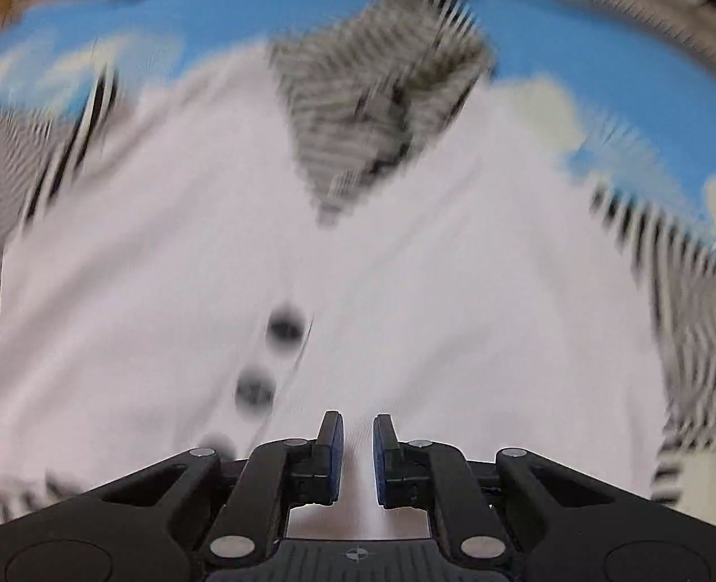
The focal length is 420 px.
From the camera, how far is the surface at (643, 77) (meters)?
approx. 0.52 meters
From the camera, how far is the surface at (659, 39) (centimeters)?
approx. 70 centimeters
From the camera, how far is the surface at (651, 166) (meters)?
approx. 0.37 meters
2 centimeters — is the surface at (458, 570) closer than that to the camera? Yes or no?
no
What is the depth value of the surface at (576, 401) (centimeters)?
approx. 19 centimeters
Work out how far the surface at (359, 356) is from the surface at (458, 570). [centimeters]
approx. 17 centimeters
